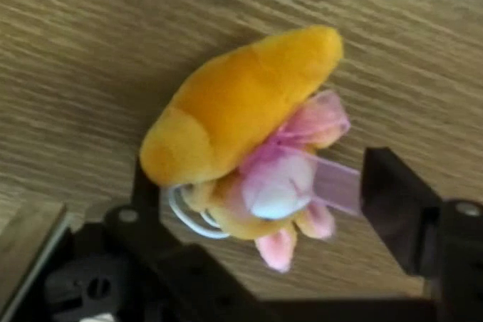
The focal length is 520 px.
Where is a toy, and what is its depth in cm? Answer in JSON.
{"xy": [241, 129], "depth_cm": 14.8}
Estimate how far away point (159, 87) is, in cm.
17.5
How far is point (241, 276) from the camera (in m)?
0.200
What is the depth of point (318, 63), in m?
0.153
